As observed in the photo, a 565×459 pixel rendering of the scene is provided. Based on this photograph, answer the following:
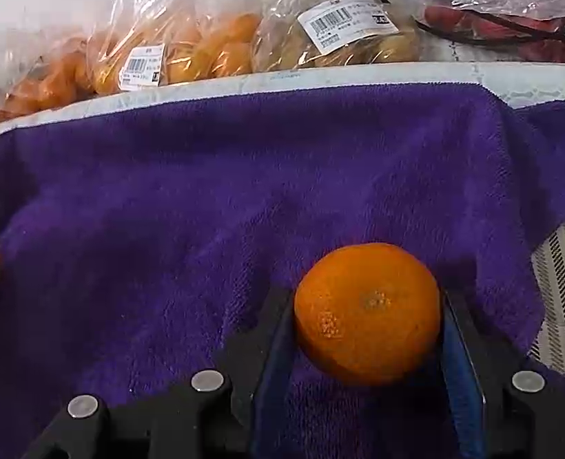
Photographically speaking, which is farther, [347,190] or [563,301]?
[347,190]

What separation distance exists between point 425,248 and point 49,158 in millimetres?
257

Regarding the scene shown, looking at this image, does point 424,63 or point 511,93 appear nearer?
point 511,93

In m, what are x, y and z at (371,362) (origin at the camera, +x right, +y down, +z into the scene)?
(0.020, 0.033, 0.098)

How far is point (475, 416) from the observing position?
0.070 metres

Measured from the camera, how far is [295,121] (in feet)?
0.652

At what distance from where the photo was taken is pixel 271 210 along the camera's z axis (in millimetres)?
189

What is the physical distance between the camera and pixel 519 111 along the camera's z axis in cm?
16.0

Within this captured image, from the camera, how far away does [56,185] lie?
0.870 ft

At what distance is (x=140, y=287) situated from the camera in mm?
187

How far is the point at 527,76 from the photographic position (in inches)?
6.59

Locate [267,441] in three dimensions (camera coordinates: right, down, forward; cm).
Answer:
(-0.5, 4.2, 7.7)

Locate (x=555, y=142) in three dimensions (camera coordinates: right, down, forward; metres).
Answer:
(0.114, -0.036, 0.149)

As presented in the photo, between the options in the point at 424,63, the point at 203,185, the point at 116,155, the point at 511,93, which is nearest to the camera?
the point at 511,93

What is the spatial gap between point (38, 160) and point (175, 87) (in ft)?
0.411

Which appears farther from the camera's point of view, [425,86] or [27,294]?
[27,294]

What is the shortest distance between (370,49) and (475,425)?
0.684ft

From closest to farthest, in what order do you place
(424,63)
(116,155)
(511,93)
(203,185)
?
(511,93)
(424,63)
(203,185)
(116,155)

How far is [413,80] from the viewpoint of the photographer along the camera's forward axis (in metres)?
0.180

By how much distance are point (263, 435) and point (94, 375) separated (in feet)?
0.398

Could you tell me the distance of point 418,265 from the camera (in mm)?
108

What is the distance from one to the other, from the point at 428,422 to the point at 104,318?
14.4 centimetres

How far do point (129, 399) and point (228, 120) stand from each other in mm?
140
